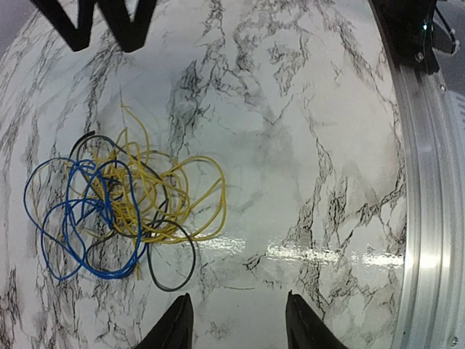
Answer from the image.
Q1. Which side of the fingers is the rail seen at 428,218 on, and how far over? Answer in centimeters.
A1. right: 17 centimeters

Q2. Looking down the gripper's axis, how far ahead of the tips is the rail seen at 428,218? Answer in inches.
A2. approx. 3 inches

